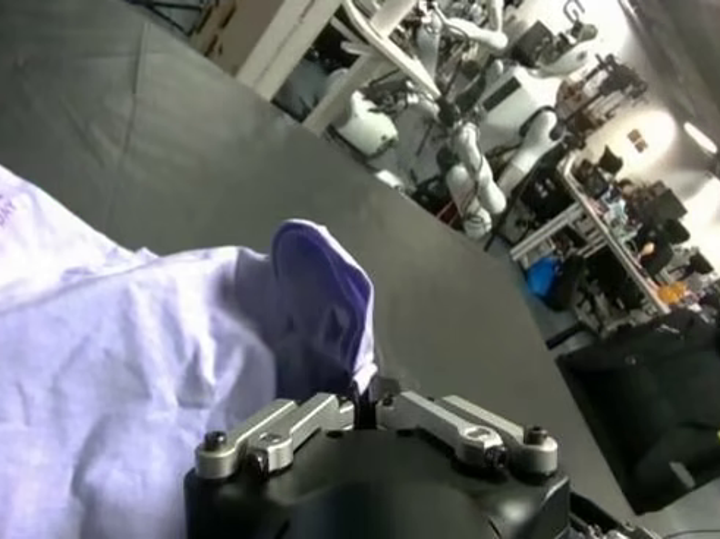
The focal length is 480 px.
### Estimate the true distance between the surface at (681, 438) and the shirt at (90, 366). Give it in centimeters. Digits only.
182.5

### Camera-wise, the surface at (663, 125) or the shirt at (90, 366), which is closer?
shirt at (90, 366)

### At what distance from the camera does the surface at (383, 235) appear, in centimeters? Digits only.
57.3

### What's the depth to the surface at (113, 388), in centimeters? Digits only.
22.4

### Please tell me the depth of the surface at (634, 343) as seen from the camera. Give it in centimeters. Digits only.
177.9

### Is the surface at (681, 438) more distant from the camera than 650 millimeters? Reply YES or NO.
YES.

